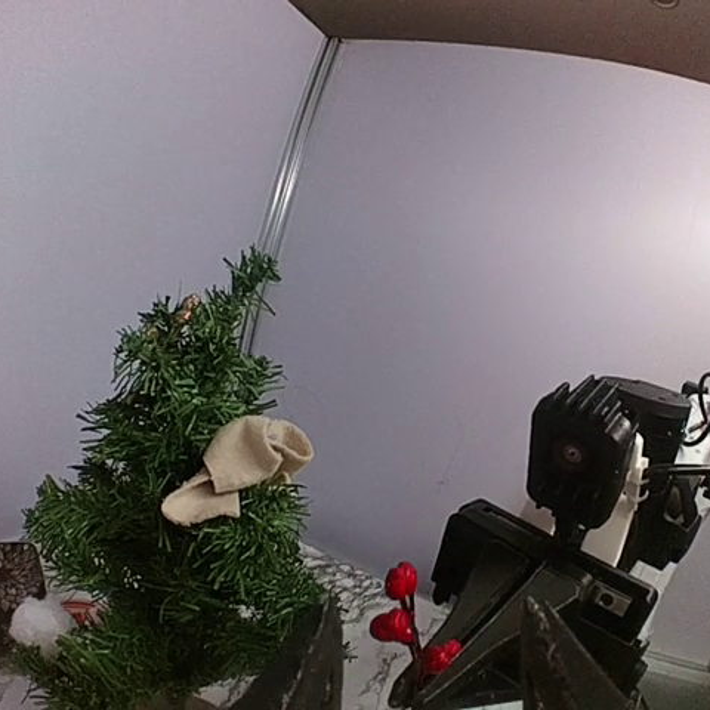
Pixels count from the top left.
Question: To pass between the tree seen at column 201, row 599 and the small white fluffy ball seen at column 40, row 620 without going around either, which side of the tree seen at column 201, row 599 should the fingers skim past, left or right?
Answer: Left.

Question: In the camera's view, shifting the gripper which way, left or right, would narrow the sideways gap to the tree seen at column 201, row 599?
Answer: Left.

